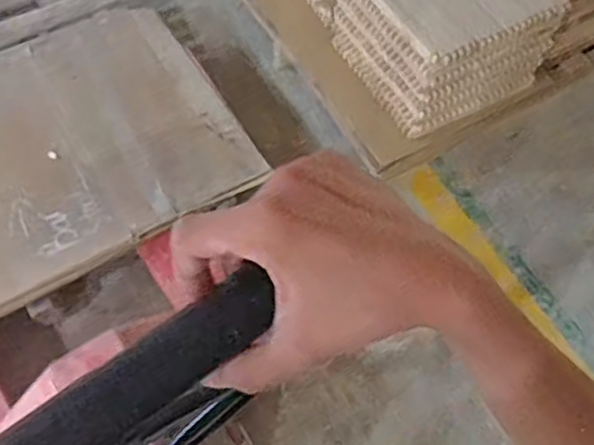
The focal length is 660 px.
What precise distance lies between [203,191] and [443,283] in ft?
4.458

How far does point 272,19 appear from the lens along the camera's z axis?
6.754ft

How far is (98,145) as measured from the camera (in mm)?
1689

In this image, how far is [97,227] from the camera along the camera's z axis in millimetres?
1571

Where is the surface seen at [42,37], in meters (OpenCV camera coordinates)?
(-0.731, -0.535, 1.946)

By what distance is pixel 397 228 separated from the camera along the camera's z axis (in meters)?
0.292

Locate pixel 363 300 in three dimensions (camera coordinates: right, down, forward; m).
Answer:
(0.028, 0.032, 0.278)

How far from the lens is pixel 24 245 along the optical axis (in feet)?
5.129

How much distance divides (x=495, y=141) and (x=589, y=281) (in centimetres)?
46.5

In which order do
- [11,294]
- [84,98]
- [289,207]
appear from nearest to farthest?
[289,207] < [11,294] < [84,98]

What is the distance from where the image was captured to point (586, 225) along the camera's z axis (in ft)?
5.884

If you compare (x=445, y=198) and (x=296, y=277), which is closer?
(x=296, y=277)

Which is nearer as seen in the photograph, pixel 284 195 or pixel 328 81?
pixel 284 195

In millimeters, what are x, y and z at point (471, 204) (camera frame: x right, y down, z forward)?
(475, -50, 1782)

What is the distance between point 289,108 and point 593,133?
91.0 centimetres

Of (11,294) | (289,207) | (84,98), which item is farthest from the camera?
(84,98)

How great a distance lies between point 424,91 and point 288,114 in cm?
57.2

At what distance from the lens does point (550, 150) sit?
1868 mm

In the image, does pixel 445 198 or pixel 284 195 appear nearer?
pixel 284 195

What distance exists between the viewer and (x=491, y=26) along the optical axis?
1575 mm

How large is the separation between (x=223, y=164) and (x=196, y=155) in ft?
0.231

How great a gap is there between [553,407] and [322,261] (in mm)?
153

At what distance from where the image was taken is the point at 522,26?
62.61 inches
